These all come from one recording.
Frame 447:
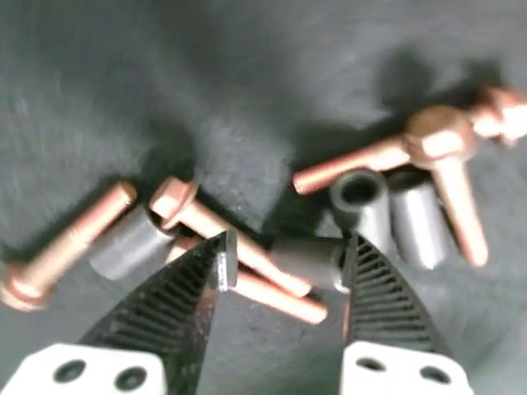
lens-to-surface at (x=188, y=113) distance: 130 mm
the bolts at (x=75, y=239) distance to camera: 149 mm
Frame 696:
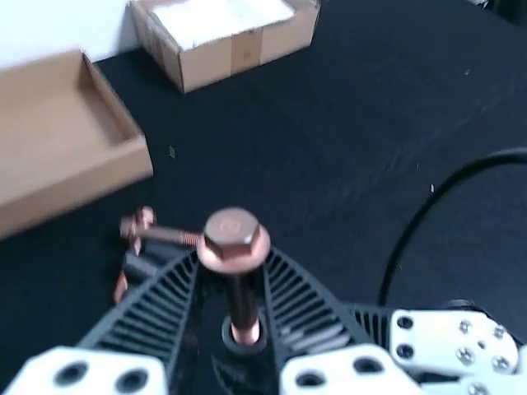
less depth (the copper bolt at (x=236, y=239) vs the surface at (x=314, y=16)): the copper bolt at (x=236, y=239)
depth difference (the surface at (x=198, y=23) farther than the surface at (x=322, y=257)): 90 mm
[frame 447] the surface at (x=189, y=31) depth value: 118 mm
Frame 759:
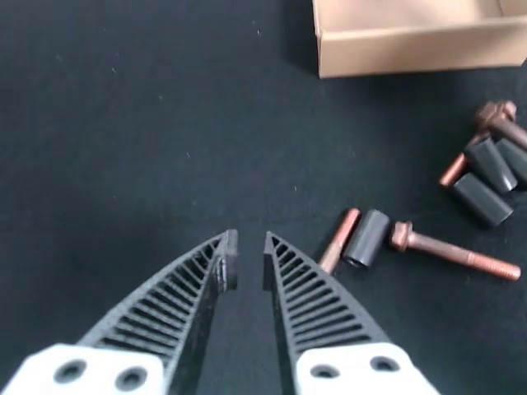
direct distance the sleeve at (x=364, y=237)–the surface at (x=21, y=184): 256 mm
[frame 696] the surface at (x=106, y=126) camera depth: 347 mm
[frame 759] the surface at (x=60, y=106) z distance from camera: 316 mm
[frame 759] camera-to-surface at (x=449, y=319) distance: 212 mm
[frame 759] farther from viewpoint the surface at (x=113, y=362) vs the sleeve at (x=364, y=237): the sleeve at (x=364, y=237)
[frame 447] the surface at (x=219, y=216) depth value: 149 mm
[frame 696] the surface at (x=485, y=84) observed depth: 436 mm
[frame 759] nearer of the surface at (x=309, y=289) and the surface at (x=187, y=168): the surface at (x=309, y=289)
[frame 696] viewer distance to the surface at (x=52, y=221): 294 mm
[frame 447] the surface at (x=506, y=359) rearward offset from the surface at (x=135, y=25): 60 mm
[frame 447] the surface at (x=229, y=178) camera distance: 141 mm
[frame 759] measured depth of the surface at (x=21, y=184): 287 mm
